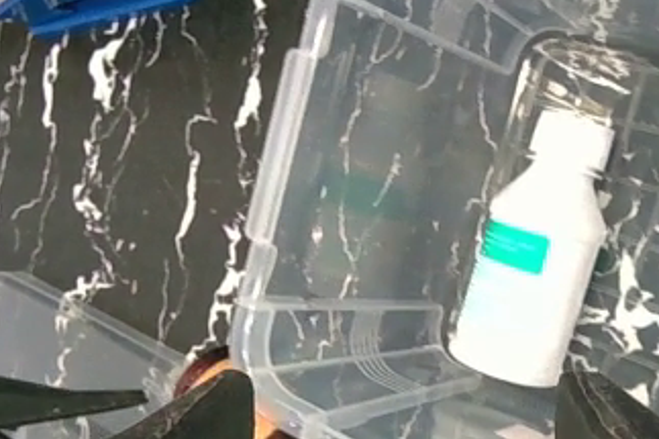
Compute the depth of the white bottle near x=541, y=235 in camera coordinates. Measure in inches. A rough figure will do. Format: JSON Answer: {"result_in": 11}
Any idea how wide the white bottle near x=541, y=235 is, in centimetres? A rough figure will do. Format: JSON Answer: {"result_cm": 4}
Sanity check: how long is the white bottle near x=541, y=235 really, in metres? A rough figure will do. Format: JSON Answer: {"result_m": 0.10}
